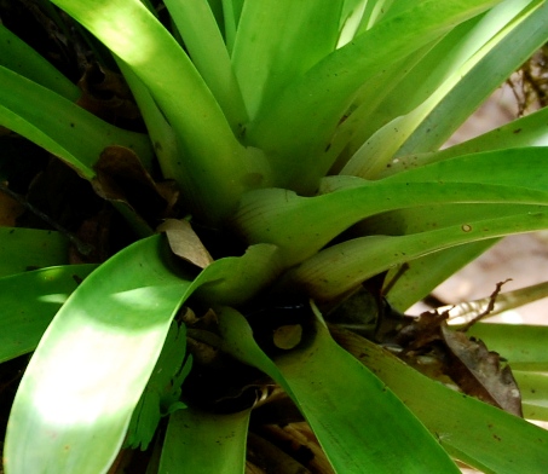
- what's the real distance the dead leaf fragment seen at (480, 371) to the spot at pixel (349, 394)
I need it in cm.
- 14.5 centimeters
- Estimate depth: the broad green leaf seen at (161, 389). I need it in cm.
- 75.9 centimeters
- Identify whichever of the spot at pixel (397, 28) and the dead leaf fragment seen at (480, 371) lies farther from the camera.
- the dead leaf fragment seen at (480, 371)
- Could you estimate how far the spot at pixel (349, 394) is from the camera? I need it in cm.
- 77.3 centimeters
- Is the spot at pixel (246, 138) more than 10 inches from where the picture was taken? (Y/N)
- Y
